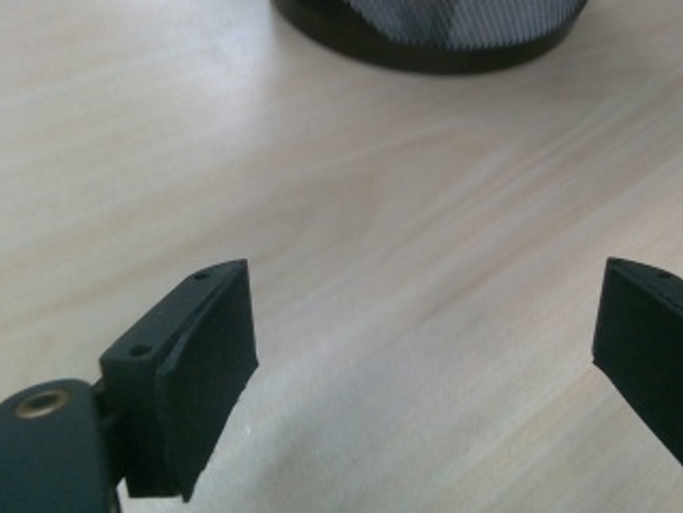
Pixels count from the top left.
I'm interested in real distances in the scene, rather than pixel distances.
Straight-line distance, the spot at (120, 385) to the spot at (662, 281): 9.4 centimeters.
Comparing the spot at (662, 281) and the spot at (67, 291), the more distant object is the spot at (67, 291).
In camera coordinates, the spot at (613, 313) has a depth of 8.9 centimeters.
The distance separating the spot at (67, 291) and the spot at (58, 26) is roughly 16.3 centimeters.
Seen from the camera, of the spot at (120, 385) and the spot at (547, 86) the further one is the spot at (547, 86).
Comparing the spot at (319, 257) and the spot at (58, 26), the smaller distance from the camera belongs to the spot at (319, 257).
